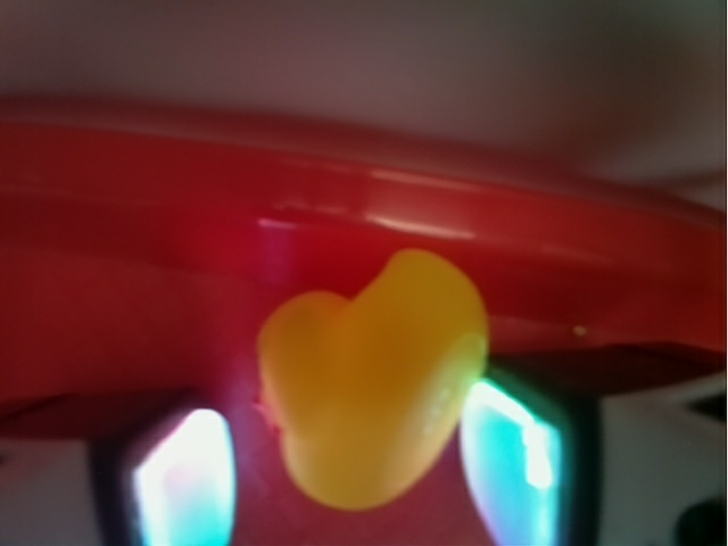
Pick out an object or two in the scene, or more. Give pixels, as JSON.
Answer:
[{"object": "yellow duck", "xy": [370, 381]}]

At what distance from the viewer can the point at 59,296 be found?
8.6cm

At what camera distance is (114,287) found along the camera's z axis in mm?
86

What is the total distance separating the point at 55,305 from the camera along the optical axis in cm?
8.6

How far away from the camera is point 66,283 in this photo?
0.09 m
